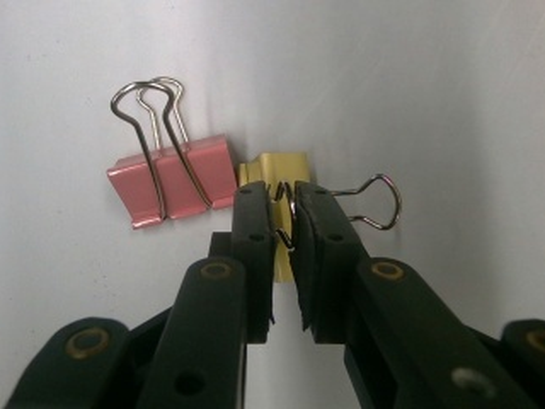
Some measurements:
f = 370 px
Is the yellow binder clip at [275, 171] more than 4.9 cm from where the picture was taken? Yes
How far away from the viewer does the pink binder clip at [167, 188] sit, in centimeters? 12.8 cm
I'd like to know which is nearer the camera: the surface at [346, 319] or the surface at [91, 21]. The surface at [346, 319]
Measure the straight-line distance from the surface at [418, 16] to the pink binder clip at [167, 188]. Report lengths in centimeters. 11.7 cm
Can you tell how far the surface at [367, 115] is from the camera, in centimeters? 14.7 cm
